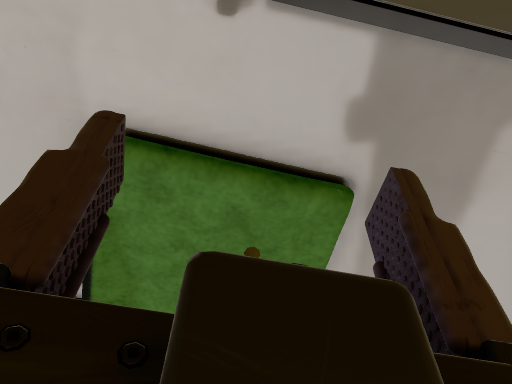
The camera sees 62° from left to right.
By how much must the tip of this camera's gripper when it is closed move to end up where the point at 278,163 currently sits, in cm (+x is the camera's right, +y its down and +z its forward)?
(1.8, -1.4, 16.5)

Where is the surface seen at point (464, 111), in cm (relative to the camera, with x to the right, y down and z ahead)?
(14.5, -5.6, 29.5)

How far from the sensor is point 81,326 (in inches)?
2.65

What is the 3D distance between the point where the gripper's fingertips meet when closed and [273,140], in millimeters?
157

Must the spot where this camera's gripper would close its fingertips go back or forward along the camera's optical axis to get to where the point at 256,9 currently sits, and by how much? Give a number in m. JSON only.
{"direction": "forward", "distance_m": 0.101}

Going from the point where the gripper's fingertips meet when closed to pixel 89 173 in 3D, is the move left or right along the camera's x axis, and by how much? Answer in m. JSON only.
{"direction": "left", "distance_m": 0.045}

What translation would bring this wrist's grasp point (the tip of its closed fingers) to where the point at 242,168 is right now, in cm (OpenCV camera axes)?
(-0.9, -1.0, 15.0)

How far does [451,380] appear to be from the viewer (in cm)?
7.3

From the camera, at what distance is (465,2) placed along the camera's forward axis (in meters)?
0.218

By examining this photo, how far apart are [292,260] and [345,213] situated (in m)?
0.064

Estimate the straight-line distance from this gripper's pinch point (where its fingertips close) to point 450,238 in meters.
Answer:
0.070

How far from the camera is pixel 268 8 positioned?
0.849 ft

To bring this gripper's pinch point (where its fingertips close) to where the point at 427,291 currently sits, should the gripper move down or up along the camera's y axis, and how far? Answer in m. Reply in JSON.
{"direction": "down", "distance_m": 0.033}

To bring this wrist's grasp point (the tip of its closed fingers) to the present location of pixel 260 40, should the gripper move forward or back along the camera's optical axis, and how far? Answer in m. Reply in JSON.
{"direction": "forward", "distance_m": 0.112}

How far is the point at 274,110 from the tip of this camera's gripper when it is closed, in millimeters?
149

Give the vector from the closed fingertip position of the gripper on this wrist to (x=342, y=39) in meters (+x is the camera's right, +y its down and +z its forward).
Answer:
(0.055, -0.089, 0.110)

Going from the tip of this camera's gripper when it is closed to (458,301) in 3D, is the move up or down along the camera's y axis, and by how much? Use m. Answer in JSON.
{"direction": "down", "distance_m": 0.034}

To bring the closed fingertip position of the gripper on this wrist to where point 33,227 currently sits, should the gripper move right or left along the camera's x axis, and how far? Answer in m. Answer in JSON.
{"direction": "left", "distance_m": 0.049}

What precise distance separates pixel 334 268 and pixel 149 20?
25.5 centimetres
